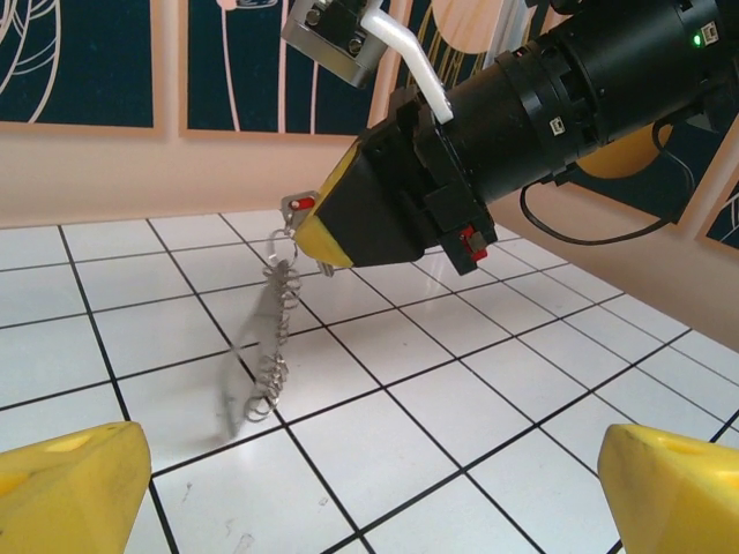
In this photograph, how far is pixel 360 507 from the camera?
306 millimetres

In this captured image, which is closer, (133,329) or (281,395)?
(281,395)

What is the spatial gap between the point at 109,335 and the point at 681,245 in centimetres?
77.7

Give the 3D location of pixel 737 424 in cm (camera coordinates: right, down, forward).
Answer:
(38.2, 14.9, 46.7)

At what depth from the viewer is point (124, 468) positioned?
0.086 metres

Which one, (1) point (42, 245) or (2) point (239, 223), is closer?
(1) point (42, 245)

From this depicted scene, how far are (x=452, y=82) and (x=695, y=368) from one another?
24.56 inches

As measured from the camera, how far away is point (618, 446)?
88 millimetres

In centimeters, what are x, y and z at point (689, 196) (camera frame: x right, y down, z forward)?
(47.8, -12.3, 67.0)

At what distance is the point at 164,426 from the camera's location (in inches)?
13.05

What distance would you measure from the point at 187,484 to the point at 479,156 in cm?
26.9

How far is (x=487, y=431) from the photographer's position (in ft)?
1.281

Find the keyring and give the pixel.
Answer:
(273, 369)

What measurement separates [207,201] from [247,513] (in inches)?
20.08

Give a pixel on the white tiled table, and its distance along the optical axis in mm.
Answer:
[485, 382], 448 mm

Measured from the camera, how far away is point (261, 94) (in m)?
0.661

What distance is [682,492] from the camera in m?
0.071

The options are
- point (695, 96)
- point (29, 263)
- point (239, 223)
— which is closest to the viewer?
point (695, 96)

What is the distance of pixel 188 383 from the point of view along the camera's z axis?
0.372 meters
